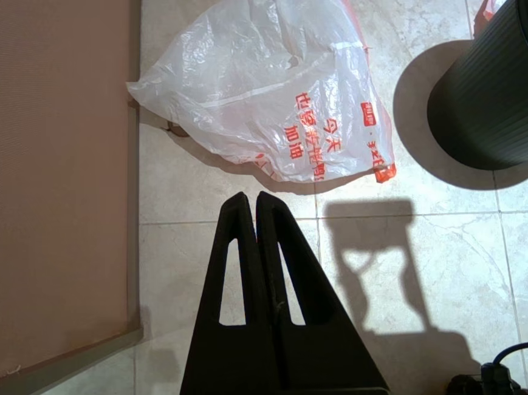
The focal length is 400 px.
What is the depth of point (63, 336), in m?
0.42
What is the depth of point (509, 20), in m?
0.44
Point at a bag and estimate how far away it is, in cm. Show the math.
Location: (258, 79)
Edge pixels: (129, 91), (374, 91)
Span in the image = 374 − 129 = 245 px
Actual span ≈ 37.7 cm
Distance = focal length × actual span ÷ span in the image = 400 × 37.7 ÷ 245 = 61.6 cm
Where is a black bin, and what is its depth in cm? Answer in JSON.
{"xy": [517, 97], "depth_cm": 47.7}
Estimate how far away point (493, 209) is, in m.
0.66
